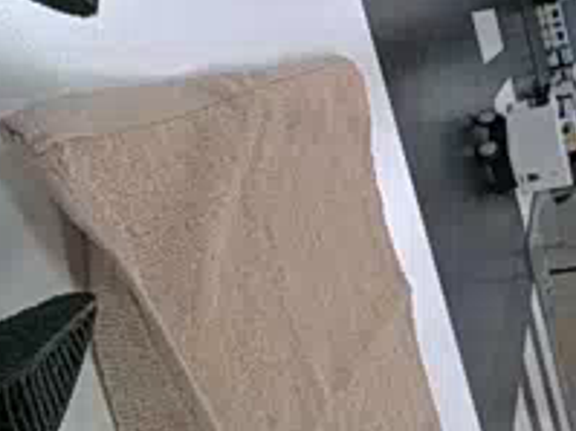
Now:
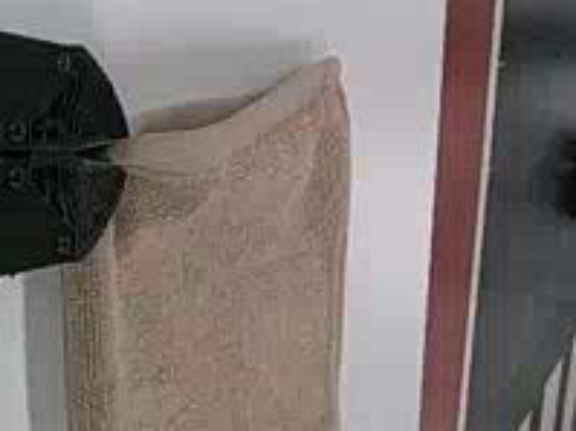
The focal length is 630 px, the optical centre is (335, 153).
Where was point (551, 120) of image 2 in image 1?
[439, 115]
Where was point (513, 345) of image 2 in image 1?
[483, 329]
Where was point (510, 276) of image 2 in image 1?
[457, 266]
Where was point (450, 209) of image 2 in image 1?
hidden
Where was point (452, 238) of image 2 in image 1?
hidden
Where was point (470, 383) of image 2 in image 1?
hidden
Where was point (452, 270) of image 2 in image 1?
hidden
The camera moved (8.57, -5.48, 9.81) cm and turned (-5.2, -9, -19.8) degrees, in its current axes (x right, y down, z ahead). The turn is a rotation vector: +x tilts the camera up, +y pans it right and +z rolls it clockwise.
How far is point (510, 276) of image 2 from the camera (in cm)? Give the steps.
Match in image 1: (457, 266)
Lens distortion: small
Corrected for the turn = (457, 266) rotated by (5.2, 9, 19.8) degrees = (521, 264)
Shift in y = 264 - 276 = -12 px
Pixels from centre = 264 - 153 = 111 px
Depth = (focal length * move down - pixels from centre * move ahead) / shift = (630 * (-5.48) - 111 * 9.81) / (-12) = (-3452.4 - 1088.91) / (-12) = -4541.31 / (-12) = 378.4 cm
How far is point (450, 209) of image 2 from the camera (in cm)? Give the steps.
Match in image 1: hidden, so can't triangulate
Depth: about 272.2 cm
